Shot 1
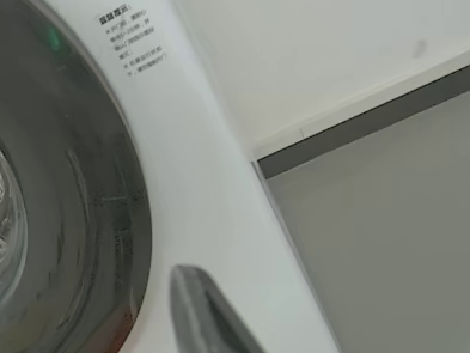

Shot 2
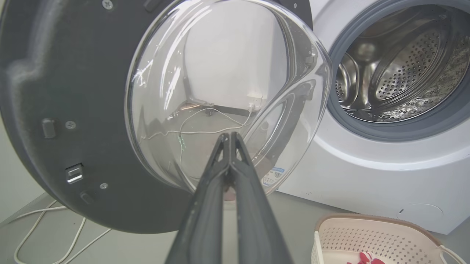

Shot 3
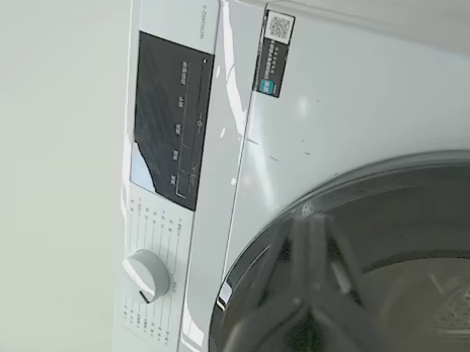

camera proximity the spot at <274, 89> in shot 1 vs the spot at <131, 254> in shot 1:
The spot at <131, 254> in shot 1
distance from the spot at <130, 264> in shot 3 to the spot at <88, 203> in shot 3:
71.0 centimetres
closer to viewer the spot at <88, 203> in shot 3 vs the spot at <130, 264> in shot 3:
The spot at <130, 264> in shot 3
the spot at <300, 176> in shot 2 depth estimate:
60.2 centimetres
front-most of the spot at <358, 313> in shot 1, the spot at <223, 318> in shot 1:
The spot at <223, 318> in shot 1
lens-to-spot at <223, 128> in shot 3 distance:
46.2 centimetres
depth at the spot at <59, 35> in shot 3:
114.9 centimetres
